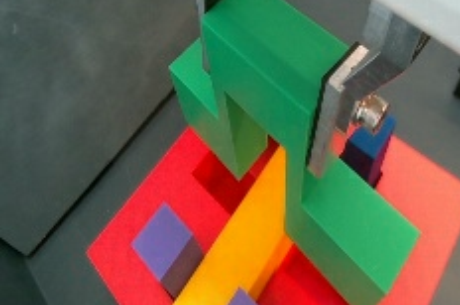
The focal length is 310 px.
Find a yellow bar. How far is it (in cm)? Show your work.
Position in the image: (252, 244)
Edge pixels: (210, 248), (266, 283)
Span in the image = √((266 − 210)² + (283 − 248)²) = 66 px
True span ≈ 4.4 cm
Distance = focal length × true span / span in the image = 310 × 4.4 / 66 = 20.7 cm
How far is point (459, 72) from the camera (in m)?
0.36
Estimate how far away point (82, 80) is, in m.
0.34
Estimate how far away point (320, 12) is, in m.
0.43
